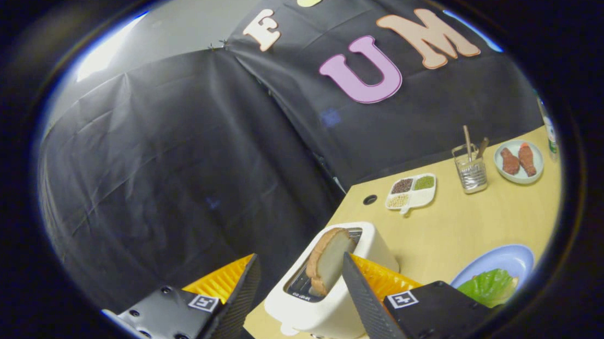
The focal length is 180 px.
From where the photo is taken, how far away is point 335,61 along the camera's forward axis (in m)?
0.674

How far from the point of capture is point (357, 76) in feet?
2.176

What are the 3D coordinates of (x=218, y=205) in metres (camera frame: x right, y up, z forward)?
(-0.295, -0.141, 0.573)

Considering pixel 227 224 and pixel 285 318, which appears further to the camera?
pixel 227 224

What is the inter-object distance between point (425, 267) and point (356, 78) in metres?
0.808

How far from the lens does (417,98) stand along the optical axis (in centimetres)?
56.0

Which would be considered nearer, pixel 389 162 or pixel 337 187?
pixel 389 162

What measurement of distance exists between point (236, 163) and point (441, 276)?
75.3 cm

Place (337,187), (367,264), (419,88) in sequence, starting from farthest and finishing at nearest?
(337,187), (419,88), (367,264)

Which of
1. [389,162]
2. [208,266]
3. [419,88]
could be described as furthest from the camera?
[389,162]

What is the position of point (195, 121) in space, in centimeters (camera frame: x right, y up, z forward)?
(-43.2, 23.6, 62.0)

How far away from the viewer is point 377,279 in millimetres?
87

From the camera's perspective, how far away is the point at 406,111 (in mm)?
621

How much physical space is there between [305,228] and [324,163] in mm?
421

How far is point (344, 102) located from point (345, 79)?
0.416 ft

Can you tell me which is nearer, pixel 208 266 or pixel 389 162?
pixel 208 266

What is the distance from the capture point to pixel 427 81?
0.483 meters

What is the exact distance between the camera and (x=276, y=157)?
82.1cm

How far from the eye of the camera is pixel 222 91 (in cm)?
74.4

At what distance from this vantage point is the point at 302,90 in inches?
33.62

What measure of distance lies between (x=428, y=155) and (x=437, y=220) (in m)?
0.456

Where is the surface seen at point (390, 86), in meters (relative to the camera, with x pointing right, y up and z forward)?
(0.358, 0.408, 0.605)

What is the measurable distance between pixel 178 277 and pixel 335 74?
1110 millimetres
